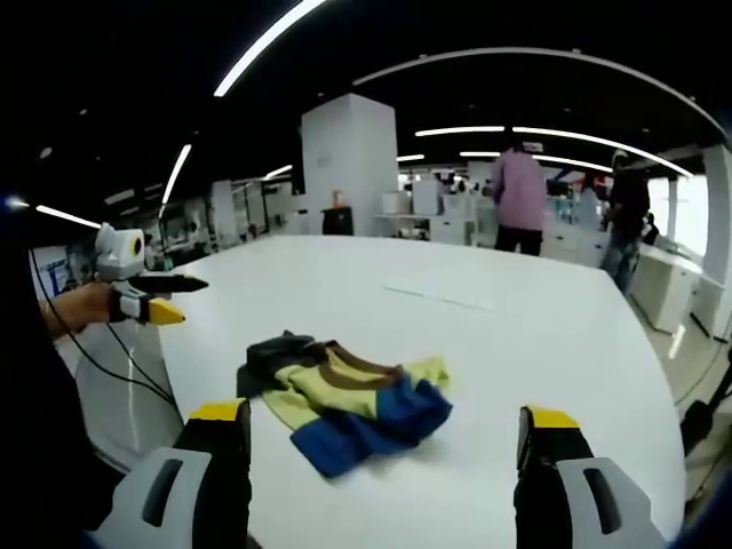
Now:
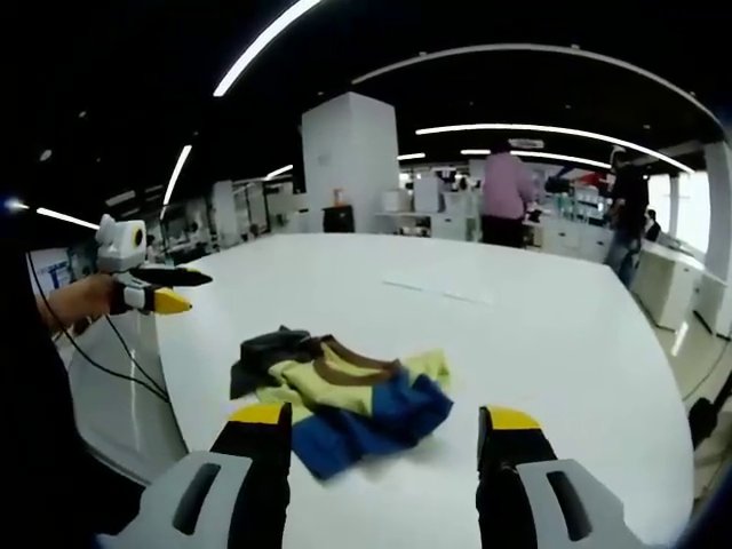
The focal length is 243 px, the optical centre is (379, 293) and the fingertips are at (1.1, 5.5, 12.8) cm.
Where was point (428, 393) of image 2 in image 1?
[429, 397]
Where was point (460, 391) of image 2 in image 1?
[460, 395]
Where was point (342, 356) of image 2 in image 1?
[347, 361]
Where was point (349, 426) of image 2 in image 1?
[355, 428]
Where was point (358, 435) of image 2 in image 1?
[364, 436]
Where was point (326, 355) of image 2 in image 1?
[331, 360]
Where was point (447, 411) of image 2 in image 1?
[447, 414]
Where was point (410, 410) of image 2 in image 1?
[413, 413]
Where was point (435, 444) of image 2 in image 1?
[435, 445]
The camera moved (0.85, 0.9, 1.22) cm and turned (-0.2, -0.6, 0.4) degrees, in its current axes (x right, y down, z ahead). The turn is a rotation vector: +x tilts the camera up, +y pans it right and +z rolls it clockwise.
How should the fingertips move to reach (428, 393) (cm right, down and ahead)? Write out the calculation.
Match in image 1: (429, 397)
Lens distortion: small
Without the rotation = (429, 397) rotated by (0.2, 0.6, -0.4) degrees = (432, 396)
Shift in x = 432 - 428 = 4 px, too small to triangulate
Estimated depth ≈ 21.7 cm
Right of the camera ≈ 4.8 cm
Down from the camera ≈ 9.6 cm
Offset = (right, down, depth) - fingertips = (4.8, 9.6, 21.7) - (1.1, 5.5, 12.8) = (3.7, 4.1, 8.9) cm
Would closing now pinch that exact spot? no
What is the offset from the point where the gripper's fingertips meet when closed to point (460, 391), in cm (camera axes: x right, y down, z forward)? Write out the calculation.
Match in image 1: (460, 395)
Lens distortion: small
Without the rotation = (460, 395) rotated by (0.2, 0.6, -0.4) degrees = (463, 394)
Shift in x = 463 - 460 = 3 px, too small to triangulate
Estimated depth ≈ 27.6 cm
Right of the camera ≈ 10.2 cm
Down from the camera ≈ 12.3 cm
Offset = (right, down, depth) - fingertips = (10.2, 12.3, 27.6) - (1.1, 5.5, 12.8) = (9.1, 6.8, 14.8) cm
Would closing now pinch that exact spot? no
